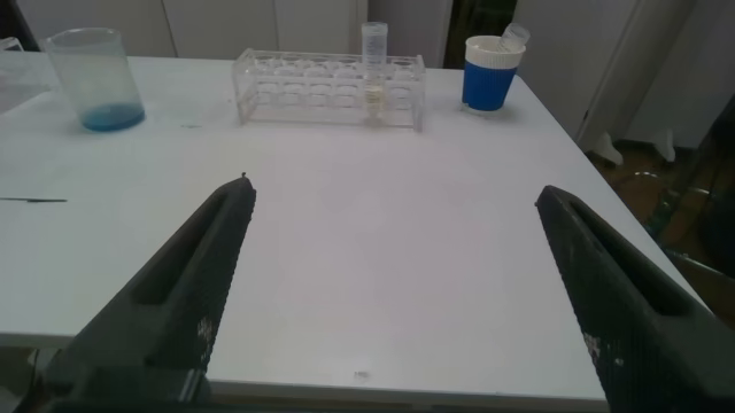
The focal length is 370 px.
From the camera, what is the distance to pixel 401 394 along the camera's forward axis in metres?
0.227

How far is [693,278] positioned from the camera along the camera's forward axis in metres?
1.101

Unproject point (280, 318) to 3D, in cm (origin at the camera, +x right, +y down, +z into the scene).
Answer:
(-6.0, 7.7, 26.5)

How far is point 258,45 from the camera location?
135.2 cm

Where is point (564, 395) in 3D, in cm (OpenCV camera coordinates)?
(12.2, 11.3, 22.7)

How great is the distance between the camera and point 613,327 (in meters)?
0.080

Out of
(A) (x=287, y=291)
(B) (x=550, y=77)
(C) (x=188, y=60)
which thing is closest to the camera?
(A) (x=287, y=291)

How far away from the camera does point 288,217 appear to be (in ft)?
1.140

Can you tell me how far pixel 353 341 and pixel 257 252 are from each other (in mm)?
115

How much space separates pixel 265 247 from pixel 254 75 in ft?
0.822

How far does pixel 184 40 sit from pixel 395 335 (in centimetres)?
149.0

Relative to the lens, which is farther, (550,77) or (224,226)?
(550,77)

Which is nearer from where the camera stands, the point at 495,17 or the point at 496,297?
the point at 496,297

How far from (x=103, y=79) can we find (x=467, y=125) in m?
0.448

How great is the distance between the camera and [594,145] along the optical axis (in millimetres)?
1702

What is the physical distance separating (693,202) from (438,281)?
5.388ft

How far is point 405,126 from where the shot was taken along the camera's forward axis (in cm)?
49.1

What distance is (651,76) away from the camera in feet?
5.316

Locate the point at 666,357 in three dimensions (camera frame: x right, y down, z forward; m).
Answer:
(0.053, 0.026, 0.065)

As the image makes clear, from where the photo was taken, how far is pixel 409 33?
47.16 inches

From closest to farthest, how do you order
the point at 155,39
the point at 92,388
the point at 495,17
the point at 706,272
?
1. the point at 92,388
2. the point at 706,272
3. the point at 155,39
4. the point at 495,17

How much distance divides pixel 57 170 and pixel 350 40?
0.869 m

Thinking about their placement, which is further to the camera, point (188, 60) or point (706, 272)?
point (706, 272)
